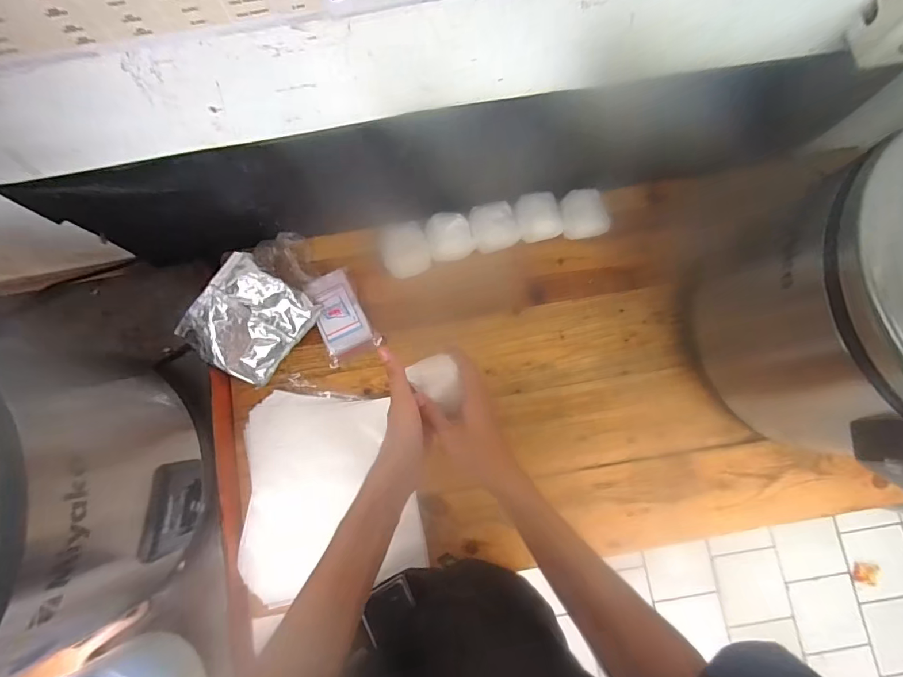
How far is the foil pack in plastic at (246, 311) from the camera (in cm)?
69.6
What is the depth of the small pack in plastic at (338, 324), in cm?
73.3
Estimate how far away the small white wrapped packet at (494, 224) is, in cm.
74.1
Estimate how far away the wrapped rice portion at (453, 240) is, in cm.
74.1
